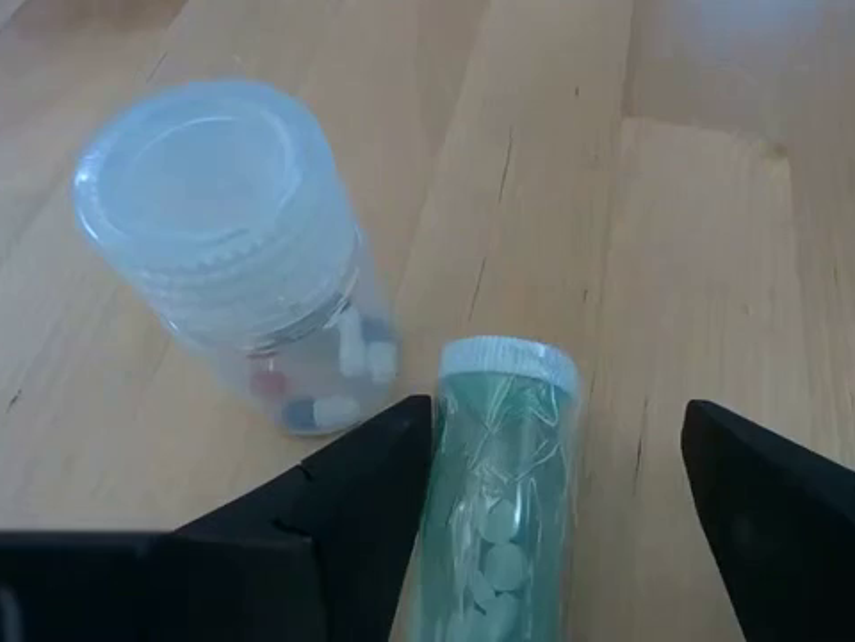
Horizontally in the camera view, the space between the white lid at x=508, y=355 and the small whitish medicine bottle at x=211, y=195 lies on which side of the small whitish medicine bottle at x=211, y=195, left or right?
right
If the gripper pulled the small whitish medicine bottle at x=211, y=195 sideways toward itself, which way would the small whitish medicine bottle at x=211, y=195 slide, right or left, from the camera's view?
right
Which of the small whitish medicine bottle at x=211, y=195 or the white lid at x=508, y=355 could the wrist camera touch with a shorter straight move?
the small whitish medicine bottle
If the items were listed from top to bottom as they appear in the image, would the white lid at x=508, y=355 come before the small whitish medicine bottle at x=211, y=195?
no
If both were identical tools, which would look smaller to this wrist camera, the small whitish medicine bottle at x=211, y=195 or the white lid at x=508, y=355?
the white lid
